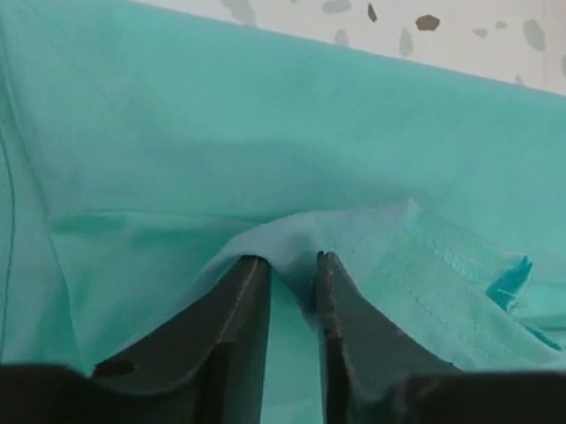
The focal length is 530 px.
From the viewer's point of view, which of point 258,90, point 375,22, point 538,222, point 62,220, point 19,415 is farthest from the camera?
point 538,222

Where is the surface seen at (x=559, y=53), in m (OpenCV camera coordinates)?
(0.156, -0.089, 0.282)

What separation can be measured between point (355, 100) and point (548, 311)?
149 mm

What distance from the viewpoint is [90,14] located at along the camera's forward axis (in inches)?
7.90

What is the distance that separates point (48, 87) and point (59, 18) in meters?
0.026

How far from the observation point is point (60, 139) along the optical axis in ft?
0.654

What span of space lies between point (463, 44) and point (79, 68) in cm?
18.2

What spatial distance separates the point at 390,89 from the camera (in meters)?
0.242

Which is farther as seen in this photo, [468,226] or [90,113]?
[468,226]

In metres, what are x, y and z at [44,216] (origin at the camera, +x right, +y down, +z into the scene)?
(-0.088, 0.001, 0.202)

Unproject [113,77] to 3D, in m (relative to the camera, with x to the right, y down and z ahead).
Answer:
(-0.064, -0.052, 0.204)

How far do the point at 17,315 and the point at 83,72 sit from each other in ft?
0.300

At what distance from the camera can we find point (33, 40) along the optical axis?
0.195m

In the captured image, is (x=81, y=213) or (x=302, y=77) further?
(x=302, y=77)

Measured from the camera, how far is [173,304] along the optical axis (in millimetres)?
205

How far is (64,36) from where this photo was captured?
198mm

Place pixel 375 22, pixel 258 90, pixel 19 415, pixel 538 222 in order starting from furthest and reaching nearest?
1. pixel 538 222
2. pixel 375 22
3. pixel 258 90
4. pixel 19 415

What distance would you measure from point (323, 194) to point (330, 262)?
0.339 feet

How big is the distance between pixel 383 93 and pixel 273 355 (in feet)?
0.409

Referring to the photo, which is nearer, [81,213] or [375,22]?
[81,213]

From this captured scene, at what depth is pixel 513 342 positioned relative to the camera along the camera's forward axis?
0.238m

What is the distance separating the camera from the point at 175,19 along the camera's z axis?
0.694 feet

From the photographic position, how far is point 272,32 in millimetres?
226
